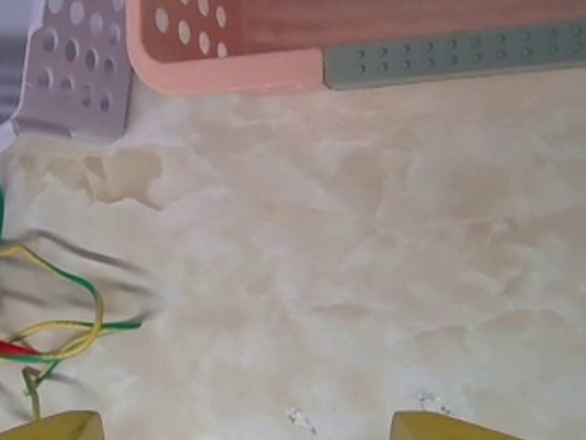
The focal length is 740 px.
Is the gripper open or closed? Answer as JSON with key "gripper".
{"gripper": "open"}
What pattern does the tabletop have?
Cream and beige marbling
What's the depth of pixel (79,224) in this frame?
approx. 13.0 inches
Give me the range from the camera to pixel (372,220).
approx. 11.5 inches
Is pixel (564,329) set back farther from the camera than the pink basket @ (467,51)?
yes
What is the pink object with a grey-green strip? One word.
Basket
